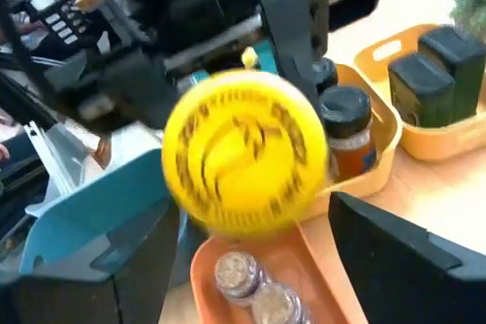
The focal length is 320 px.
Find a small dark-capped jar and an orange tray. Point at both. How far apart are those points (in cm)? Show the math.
Small dark-capped jar: at (242, 277), depth ~ 26.6 cm
Orange tray: at (282, 251), depth ~ 31.3 cm
Offset in the image plane ~ 4.3 cm
Depth offset = 31.3 - 26.6 = 4.7 cm
Total distance = sqrt(offset in the image plane**2 + depth offset**2) = sqrt(4.3**2 + 4.7**2) = 6.4 cm
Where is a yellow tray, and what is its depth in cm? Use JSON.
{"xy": [436, 144], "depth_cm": 28.5}
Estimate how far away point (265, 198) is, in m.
0.095
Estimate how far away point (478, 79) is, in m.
0.284
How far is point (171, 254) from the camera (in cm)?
8.7
